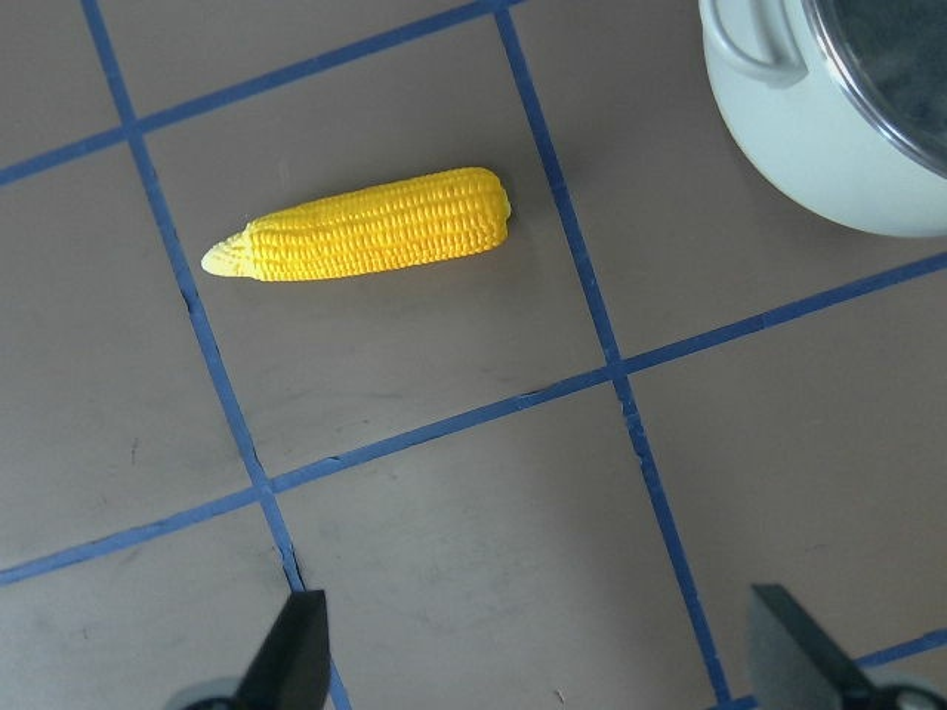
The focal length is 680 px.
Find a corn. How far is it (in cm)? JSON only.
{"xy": [441, 215], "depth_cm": 38.2}
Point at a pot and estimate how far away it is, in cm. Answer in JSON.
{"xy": [830, 88], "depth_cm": 30.3}
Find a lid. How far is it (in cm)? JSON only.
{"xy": [882, 45], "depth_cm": 29.1}
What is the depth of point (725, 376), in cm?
43.6
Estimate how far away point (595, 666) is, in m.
0.451
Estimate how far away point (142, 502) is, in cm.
44.2
